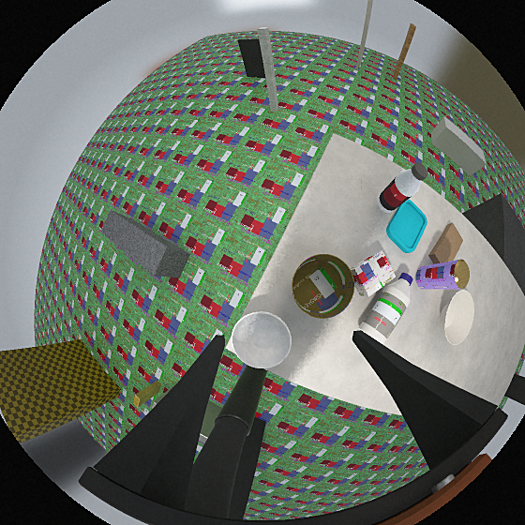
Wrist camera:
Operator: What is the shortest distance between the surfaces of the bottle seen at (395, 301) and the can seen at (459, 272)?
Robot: 35 millimeters
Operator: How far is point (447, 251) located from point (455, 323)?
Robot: 191 millimeters
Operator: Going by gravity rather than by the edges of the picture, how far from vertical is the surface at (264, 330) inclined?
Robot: 90°
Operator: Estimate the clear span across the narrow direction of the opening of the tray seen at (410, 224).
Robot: 68 millimeters
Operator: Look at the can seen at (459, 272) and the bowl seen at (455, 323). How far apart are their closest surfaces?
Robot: 50 millimeters
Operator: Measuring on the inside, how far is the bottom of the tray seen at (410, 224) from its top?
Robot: 8 millimeters
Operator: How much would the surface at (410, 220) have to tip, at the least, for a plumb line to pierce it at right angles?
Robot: 0°
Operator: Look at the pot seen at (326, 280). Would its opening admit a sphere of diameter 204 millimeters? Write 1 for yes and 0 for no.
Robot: 0
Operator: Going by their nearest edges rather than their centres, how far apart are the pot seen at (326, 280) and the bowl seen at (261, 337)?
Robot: 37 millimeters
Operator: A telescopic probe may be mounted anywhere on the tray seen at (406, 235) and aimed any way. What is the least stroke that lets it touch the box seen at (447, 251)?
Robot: 50 millimeters
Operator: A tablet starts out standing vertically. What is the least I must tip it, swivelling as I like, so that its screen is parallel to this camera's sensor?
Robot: 80°
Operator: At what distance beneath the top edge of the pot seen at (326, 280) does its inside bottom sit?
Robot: 64 millimeters
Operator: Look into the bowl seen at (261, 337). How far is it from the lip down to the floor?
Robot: 50 millimeters
